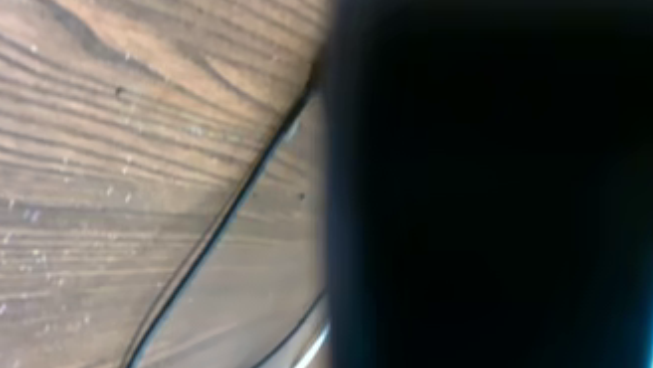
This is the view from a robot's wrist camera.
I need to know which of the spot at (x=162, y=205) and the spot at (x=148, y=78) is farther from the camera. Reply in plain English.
The spot at (x=162, y=205).

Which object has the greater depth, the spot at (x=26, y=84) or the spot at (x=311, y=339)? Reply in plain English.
The spot at (x=311, y=339) is further away.

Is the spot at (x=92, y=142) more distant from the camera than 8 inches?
Yes.

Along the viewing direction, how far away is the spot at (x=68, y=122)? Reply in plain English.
Maybe 9.1 inches.

